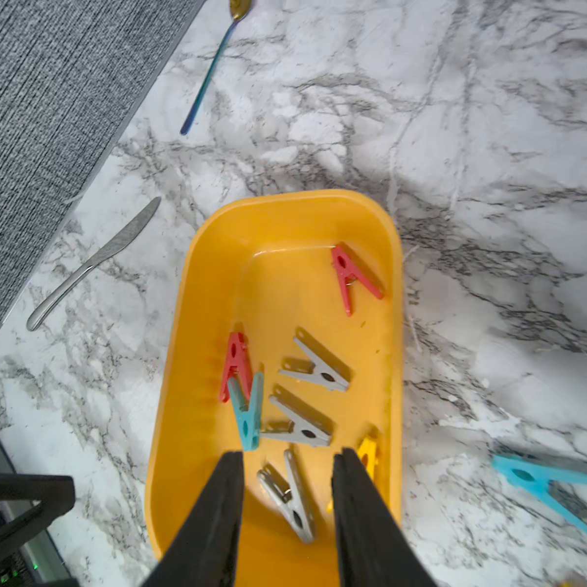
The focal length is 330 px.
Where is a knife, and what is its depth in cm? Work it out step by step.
Position in the image: (94, 261)
Opposite edges: (26, 327), (159, 205)
Size in the image = sqrt((159 - 26)^2 + (327 - 205)^2) = 180 px
True size ≈ 22.2 cm
Depth = focal length * true size / size in the image = 330 * 22.2 / 180 = 40.7 cm
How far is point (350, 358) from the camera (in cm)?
25.9
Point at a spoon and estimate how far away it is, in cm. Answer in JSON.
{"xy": [214, 66], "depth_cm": 41.2}
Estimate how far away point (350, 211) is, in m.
0.234
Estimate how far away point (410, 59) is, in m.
0.311
